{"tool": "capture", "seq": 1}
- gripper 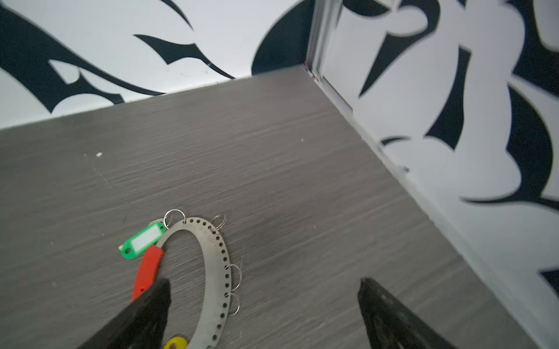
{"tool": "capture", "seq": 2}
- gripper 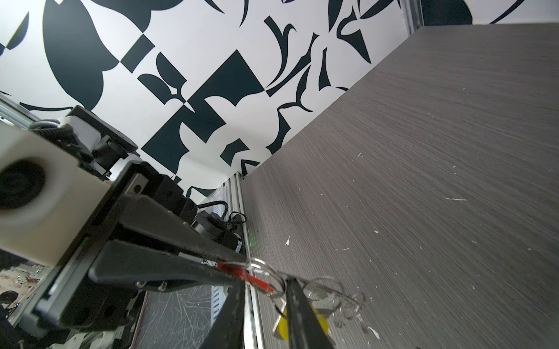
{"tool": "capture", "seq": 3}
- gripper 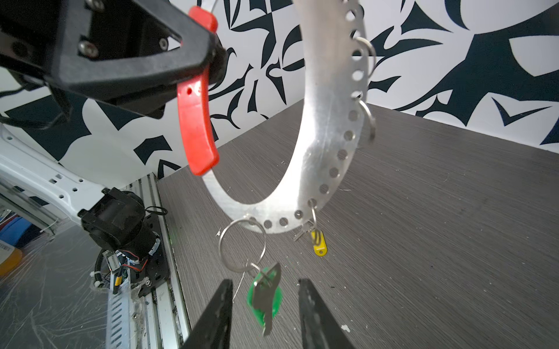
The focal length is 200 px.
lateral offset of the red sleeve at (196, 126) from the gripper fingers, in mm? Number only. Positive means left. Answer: 35
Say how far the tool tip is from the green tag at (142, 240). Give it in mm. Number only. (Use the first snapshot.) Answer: 193
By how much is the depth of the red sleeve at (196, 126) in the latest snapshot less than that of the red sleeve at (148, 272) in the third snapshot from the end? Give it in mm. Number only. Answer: 100
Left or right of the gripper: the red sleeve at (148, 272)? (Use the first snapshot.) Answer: left
